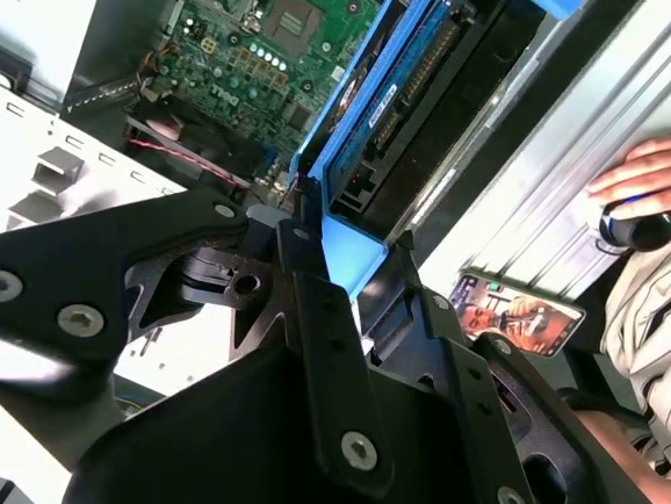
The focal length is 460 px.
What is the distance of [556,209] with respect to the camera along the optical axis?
0.491 metres

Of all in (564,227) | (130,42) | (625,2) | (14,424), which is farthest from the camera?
(564,227)

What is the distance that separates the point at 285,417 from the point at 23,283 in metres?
0.044

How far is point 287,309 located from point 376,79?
0.091 m

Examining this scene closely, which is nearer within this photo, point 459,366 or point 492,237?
point 459,366

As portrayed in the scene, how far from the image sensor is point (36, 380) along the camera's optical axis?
60mm

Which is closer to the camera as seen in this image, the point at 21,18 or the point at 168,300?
the point at 168,300

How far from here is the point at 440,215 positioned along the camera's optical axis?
307 mm

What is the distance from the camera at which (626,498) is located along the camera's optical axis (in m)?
0.087

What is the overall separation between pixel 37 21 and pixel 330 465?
0.318m

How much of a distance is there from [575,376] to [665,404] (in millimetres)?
303

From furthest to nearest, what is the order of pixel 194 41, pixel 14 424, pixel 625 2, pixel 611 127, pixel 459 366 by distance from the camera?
pixel 611 127
pixel 194 41
pixel 625 2
pixel 459 366
pixel 14 424

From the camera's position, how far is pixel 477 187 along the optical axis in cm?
29.7

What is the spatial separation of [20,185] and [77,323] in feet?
1.701

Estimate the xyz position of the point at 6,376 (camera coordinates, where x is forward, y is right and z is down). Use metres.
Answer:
(0.060, -0.045, 0.017)

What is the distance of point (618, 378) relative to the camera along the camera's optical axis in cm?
90.0

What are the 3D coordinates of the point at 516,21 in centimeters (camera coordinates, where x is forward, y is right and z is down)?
(12.7, 4.9, -6.3)

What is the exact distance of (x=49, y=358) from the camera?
5.9cm

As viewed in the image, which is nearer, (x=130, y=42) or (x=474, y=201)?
(x=474, y=201)

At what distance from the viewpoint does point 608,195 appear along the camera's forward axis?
1.512 feet

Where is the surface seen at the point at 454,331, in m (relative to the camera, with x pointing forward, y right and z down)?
(0.116, 0.030, 0.020)

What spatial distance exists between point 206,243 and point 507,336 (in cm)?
52.2

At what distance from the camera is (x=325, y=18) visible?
39.2 centimetres
